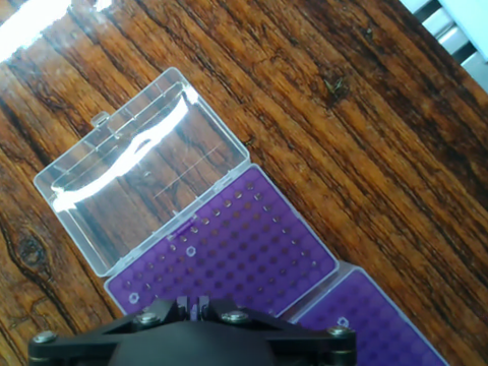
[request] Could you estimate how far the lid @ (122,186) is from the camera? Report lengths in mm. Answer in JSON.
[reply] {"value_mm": 332}
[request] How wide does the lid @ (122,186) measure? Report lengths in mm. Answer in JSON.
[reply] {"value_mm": 136}
